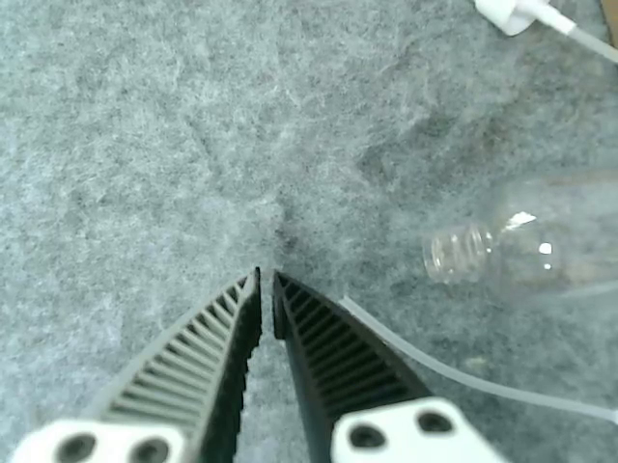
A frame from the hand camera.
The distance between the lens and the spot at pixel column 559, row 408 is 6.4 inches.
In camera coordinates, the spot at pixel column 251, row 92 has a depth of 6.7 inches.
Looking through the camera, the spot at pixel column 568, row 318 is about 6.5 inches away.
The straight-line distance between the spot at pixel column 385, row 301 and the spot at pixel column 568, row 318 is 2.7 inches.
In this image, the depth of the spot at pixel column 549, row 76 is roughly 6.6 inches.
